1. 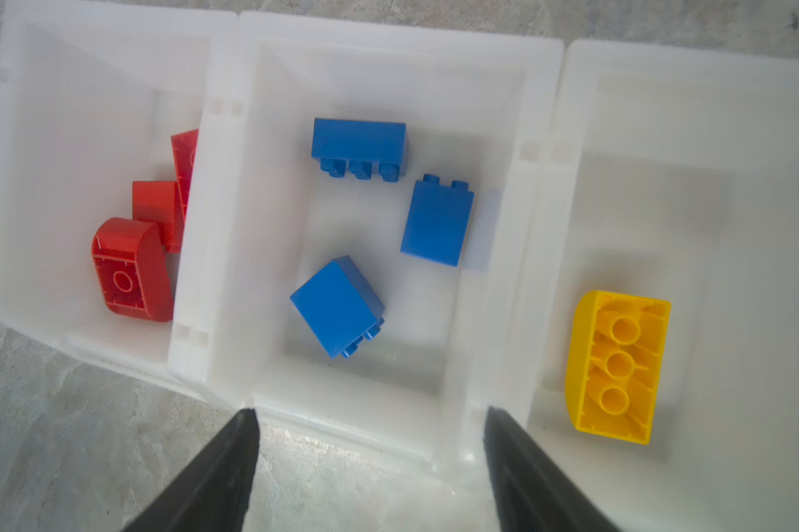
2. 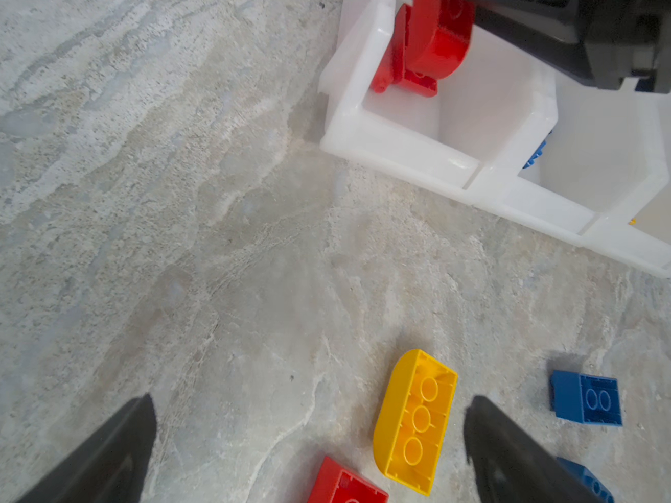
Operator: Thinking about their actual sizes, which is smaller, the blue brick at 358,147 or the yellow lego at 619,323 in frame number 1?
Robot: The blue brick.
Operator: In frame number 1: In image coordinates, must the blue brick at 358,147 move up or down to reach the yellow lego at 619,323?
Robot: Down.
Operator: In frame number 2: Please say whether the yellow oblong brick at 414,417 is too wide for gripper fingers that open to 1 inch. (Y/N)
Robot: Y.
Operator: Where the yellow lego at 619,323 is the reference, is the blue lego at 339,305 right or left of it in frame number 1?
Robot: Left.
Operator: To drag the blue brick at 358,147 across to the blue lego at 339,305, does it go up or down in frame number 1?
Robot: Down.
